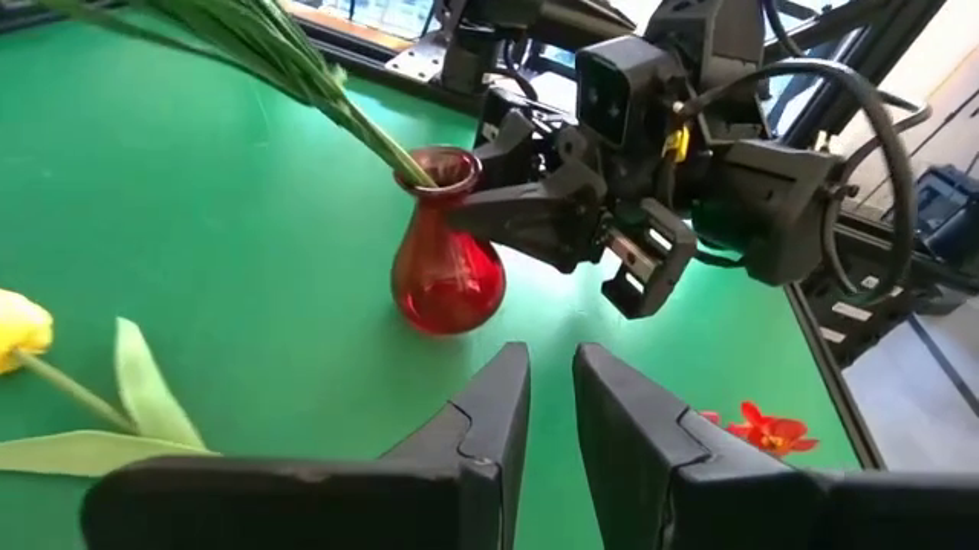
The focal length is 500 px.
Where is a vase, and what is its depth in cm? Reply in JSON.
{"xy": [447, 269], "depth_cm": 26.1}
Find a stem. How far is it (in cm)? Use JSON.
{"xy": [39, 367], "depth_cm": 22.1}
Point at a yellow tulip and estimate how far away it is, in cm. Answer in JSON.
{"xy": [25, 318], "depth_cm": 21.7}
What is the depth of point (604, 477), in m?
0.076
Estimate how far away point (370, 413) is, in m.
0.256
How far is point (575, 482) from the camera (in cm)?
26.2
